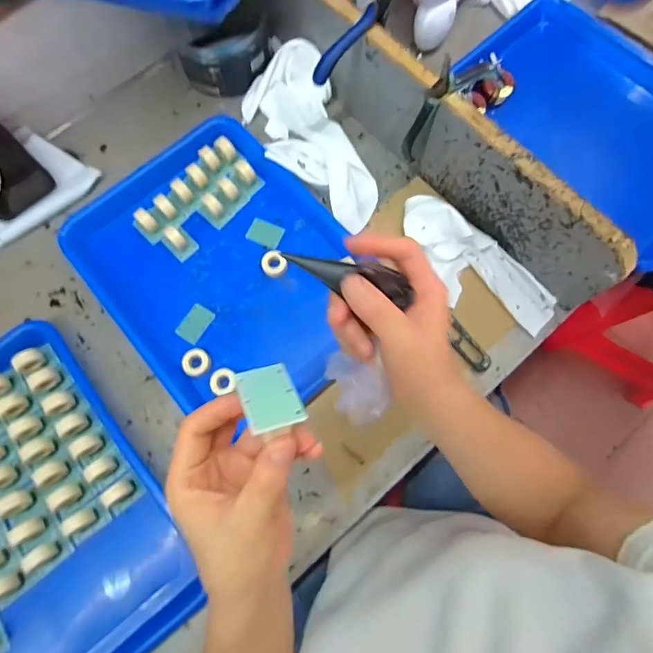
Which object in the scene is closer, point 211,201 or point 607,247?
point 607,247

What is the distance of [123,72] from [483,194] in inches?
18.74

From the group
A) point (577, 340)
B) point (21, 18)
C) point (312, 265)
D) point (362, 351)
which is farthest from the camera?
point (577, 340)

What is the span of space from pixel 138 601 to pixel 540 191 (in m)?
0.54

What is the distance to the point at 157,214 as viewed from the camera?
482 millimetres

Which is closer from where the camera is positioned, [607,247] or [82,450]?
[607,247]

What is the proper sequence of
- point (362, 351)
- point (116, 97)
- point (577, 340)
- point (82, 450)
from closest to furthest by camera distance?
1. point (362, 351)
2. point (82, 450)
3. point (116, 97)
4. point (577, 340)

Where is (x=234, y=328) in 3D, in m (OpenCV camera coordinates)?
(-0.101, 0.002, 0.458)

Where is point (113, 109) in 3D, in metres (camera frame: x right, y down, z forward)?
(-0.275, -0.281, 0.539)

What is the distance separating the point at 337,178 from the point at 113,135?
0.30 metres

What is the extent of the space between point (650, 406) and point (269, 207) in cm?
118.7

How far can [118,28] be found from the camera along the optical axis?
0.51 metres

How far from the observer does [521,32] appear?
1.747 ft

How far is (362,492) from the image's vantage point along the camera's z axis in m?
0.42

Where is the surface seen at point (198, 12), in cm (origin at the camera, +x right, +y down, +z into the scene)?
(-11.9, -29.2, 38.7)

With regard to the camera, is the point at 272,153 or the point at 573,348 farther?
the point at 573,348

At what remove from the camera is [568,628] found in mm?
209

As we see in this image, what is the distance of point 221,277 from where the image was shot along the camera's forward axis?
47.5 cm

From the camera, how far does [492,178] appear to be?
16.02 inches

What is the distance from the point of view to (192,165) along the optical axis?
0.48m

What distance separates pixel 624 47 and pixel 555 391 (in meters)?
0.78

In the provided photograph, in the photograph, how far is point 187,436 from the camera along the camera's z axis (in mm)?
225

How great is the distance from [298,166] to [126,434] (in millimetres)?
353
